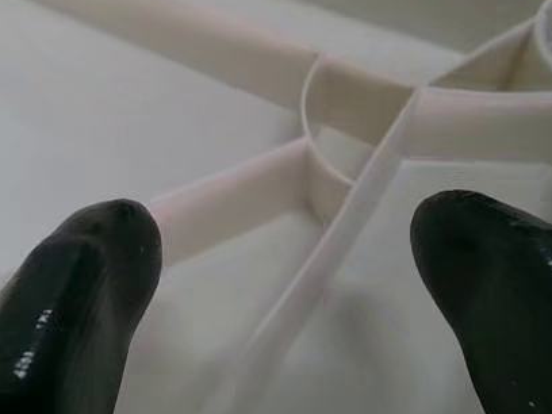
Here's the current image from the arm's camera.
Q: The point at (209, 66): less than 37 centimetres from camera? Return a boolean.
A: true
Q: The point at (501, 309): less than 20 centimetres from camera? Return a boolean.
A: true
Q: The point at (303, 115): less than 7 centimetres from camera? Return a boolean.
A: false
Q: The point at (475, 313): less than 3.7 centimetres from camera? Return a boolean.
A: false
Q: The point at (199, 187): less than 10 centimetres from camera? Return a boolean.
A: false
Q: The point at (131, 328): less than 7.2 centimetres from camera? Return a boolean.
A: false
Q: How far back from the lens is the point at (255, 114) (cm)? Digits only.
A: 17.2
